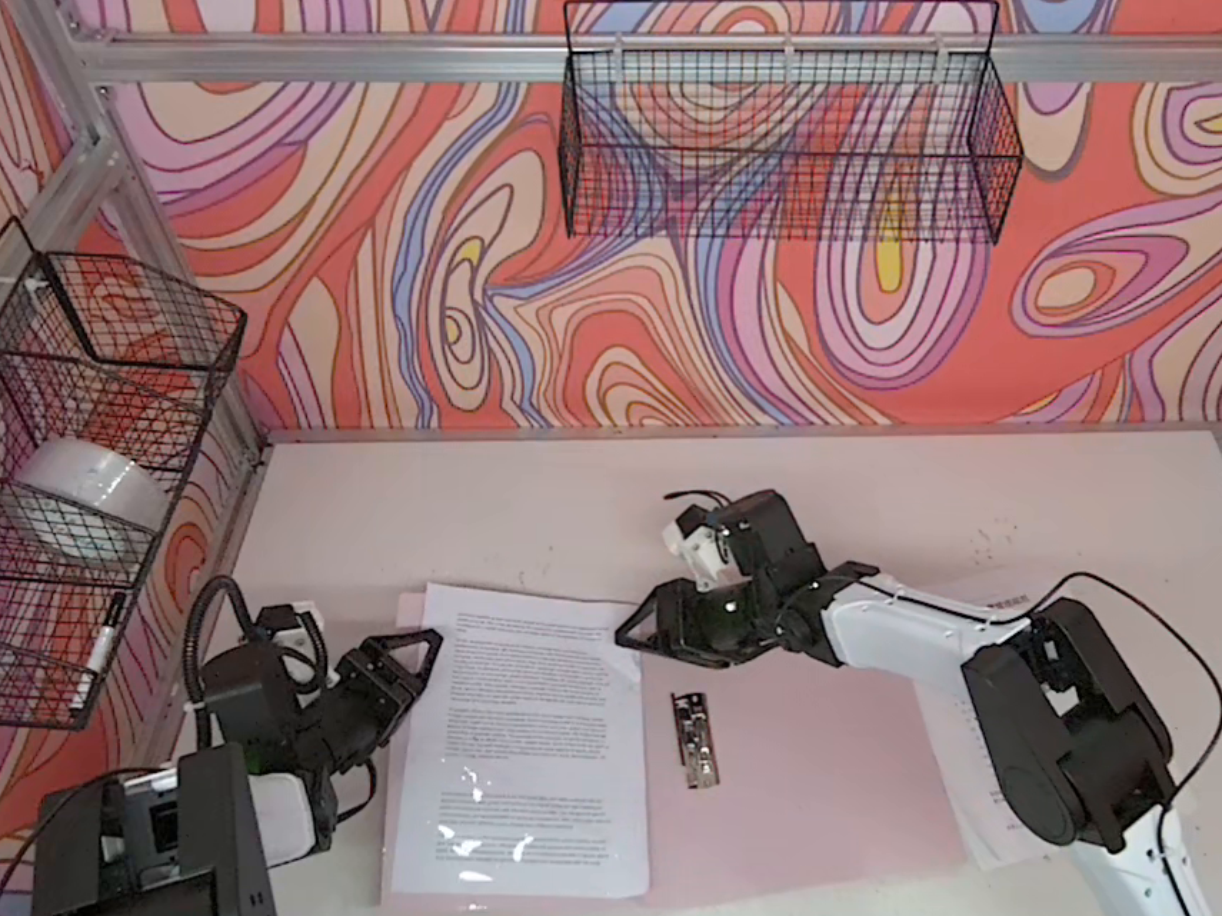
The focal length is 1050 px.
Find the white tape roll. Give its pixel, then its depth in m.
(92, 499), 0.744 m
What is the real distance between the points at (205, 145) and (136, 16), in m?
0.120
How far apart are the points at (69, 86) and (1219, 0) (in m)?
1.015
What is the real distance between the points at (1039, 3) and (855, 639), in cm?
59.3
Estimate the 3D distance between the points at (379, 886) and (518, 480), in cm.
55.1
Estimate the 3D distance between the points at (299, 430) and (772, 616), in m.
0.702
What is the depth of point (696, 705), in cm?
99.7
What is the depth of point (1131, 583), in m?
1.098
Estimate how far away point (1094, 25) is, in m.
0.941
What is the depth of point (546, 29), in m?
0.931
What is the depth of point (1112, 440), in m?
1.285
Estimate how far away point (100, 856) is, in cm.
48.9
